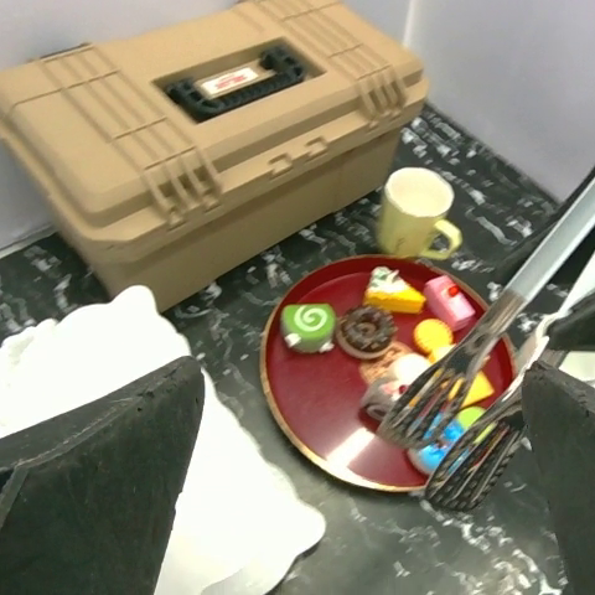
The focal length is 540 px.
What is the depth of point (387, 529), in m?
0.543
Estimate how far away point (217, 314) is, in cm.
64.5
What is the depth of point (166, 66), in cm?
54.8
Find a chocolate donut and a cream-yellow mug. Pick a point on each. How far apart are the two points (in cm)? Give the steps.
Chocolate donut: at (366, 331), depth ≈ 63.7 cm
Cream-yellow mug: at (417, 191), depth ≈ 67.8 cm
Difference in the image plane ≈ 18.6 cm
Depth difference = 67.8 - 63.7 = 4.1 cm
Distance = √(difference in the image plane² + depth difference²) = √(18.6² + 4.1²) = 19.0 cm
